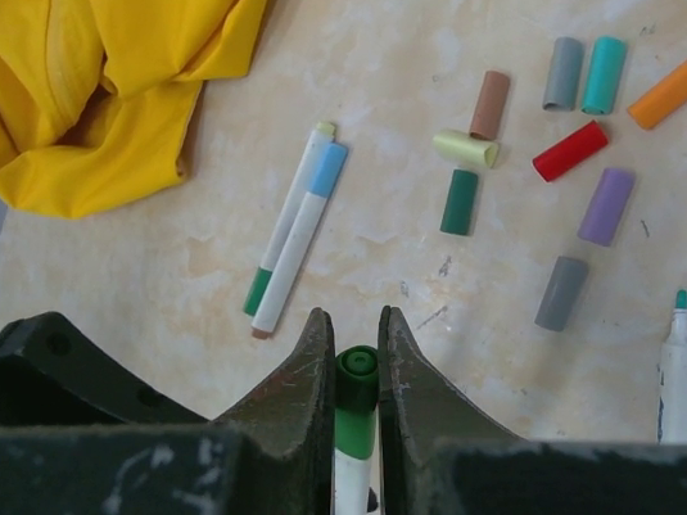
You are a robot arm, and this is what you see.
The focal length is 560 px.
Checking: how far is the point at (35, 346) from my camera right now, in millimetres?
about 167 mm
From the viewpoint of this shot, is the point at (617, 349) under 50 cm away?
yes
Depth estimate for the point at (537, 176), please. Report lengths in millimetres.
about 243 mm
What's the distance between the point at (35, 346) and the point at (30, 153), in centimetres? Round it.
about 34 cm
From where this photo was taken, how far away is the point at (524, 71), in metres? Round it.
about 0.25 m
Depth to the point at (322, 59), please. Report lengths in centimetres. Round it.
about 33 cm
